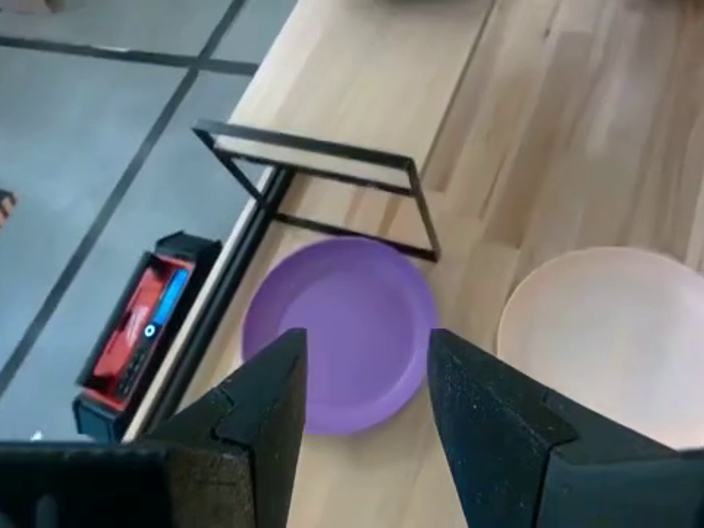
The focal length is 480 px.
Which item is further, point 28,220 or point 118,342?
point 28,220

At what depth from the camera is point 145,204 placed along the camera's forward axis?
6.148ft

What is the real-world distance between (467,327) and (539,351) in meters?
0.065

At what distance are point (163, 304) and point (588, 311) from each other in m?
0.933

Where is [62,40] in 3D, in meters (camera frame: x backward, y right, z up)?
(-2.597, -1.638, 1.266)

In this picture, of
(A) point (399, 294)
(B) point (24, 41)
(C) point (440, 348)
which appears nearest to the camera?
(C) point (440, 348)

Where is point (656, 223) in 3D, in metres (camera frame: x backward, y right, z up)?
(-0.448, 0.280, 0.037)

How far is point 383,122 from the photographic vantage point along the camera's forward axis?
39.1 cm

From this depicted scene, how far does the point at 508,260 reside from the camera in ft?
1.542

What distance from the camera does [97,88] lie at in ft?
7.578

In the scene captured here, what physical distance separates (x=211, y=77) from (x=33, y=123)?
40.32 inches

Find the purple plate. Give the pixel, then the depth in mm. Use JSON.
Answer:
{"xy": [342, 295], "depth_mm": 495}

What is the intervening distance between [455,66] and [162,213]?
1.655 m

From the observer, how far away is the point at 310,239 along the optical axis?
539mm

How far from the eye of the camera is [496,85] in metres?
0.564

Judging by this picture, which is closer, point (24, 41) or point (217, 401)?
point (217, 401)

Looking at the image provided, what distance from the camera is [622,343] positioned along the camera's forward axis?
411mm

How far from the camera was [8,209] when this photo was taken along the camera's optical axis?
6.791 feet
